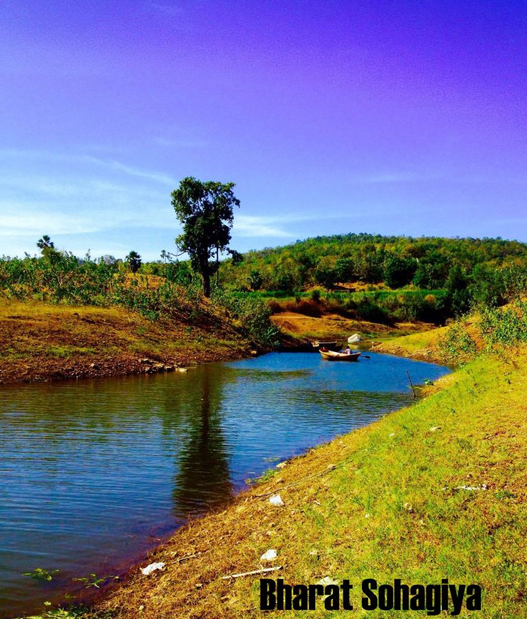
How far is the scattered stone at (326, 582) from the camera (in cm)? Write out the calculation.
Edges: (317, 583), (337, 580)
Real span ≈ 28.6 cm
Span in the image = √((337 − 317)² + (583 − 580)²) = 20 px
Focal length ≈ 480 px
Depth = focal length × real span ÷ span in the image = 480 × 28.6 ÷ 20 = 686.4 cm
